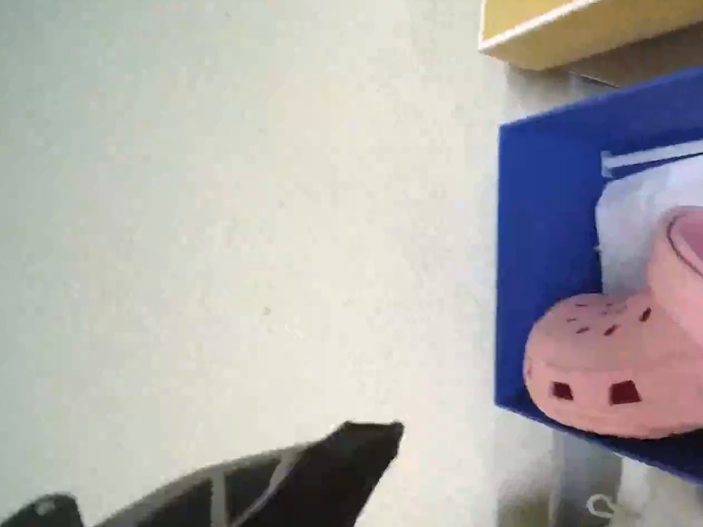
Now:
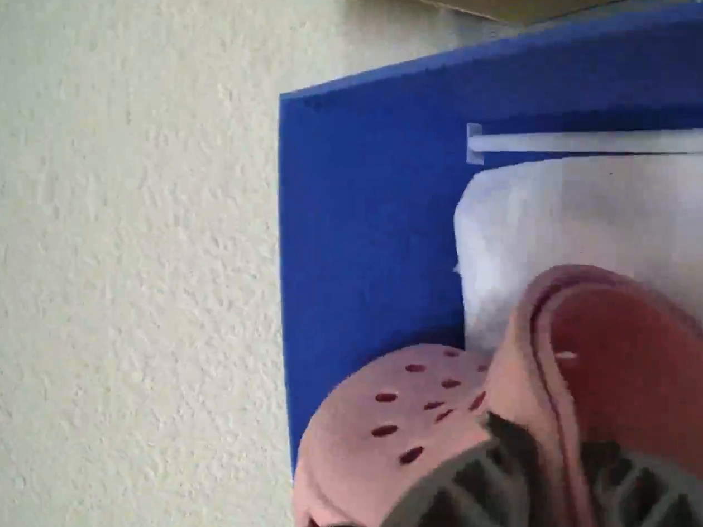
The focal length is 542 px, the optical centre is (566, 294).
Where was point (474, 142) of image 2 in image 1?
[606, 162]
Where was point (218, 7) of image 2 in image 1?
[436, 77]
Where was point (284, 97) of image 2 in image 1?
[503, 126]
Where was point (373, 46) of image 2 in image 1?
[523, 107]
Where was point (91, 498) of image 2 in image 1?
[329, 400]
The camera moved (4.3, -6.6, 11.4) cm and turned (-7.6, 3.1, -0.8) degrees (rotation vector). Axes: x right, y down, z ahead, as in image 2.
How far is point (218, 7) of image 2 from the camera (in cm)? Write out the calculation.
Same point in image 1: (436, 77)
Lens distortion: too large to triangulate
Estimated depth: about 19.7 cm
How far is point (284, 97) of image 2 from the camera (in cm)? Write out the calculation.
Same point in image 1: (503, 126)
Lens distortion: too large to triangulate
Estimated depth: about 17.0 cm
